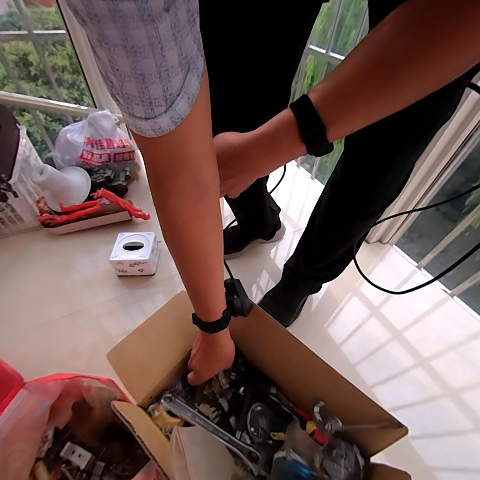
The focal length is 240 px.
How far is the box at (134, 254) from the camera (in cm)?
70.8
